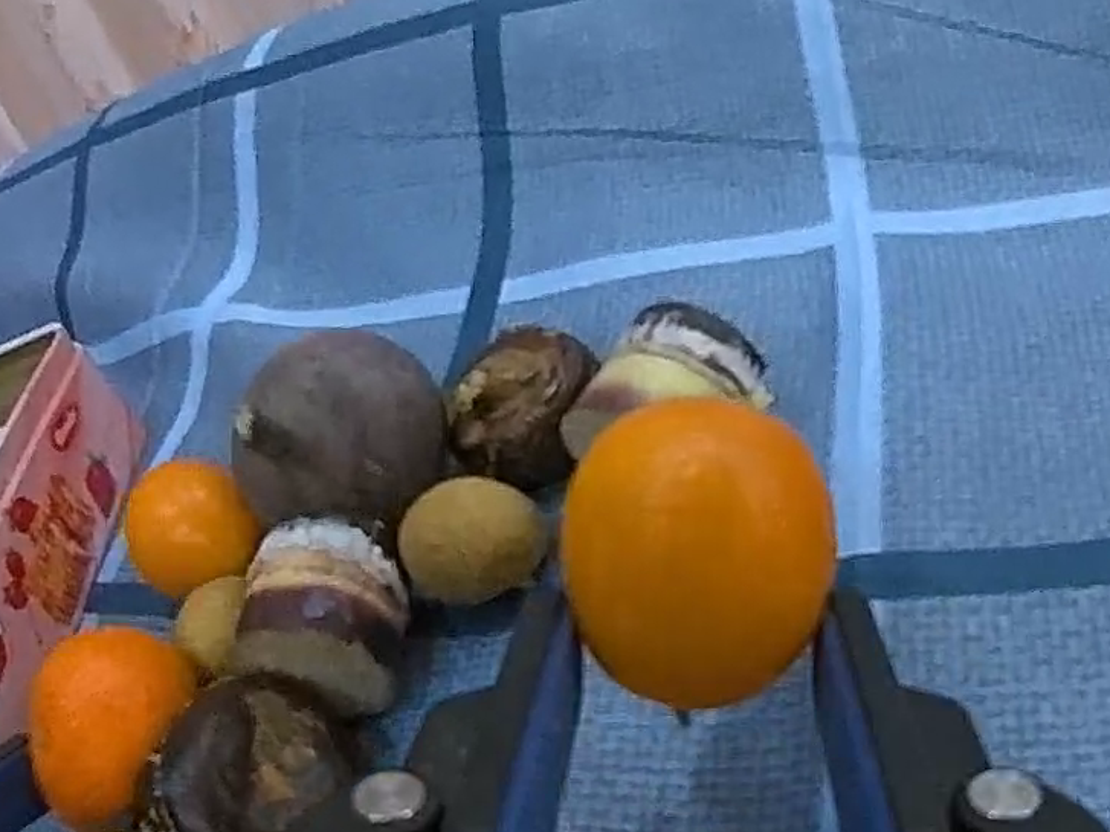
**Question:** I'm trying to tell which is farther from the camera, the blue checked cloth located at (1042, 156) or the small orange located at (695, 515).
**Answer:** The blue checked cloth is more distant.

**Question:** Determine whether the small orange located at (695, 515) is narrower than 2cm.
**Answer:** nope

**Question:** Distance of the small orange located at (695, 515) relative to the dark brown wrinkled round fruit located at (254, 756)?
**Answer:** approx 9.9cm

